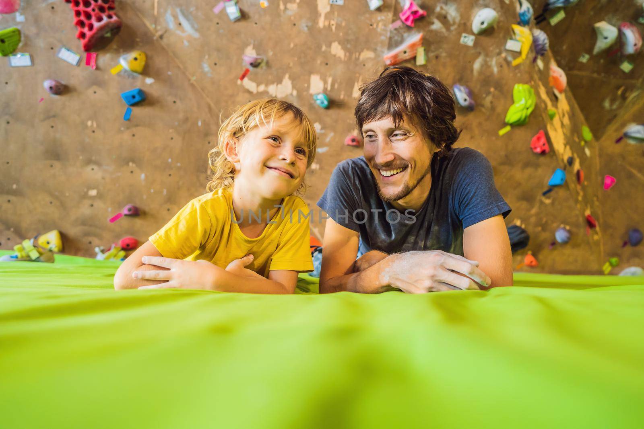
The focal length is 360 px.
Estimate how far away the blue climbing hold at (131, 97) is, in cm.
212.9
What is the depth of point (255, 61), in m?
2.172
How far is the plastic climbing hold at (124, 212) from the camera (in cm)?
215.2
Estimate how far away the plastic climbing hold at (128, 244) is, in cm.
215.2
